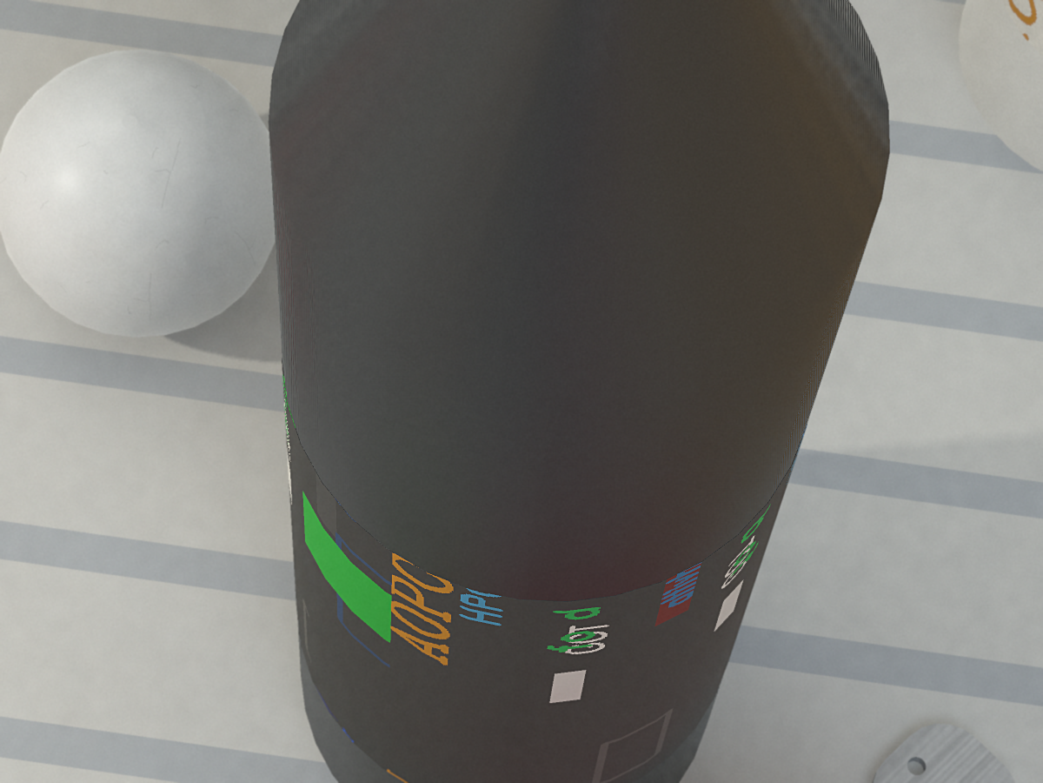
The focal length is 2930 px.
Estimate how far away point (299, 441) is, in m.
0.475
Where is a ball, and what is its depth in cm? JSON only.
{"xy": [137, 193], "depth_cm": 60.2}
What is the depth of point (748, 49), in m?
0.373
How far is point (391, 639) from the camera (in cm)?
50.4
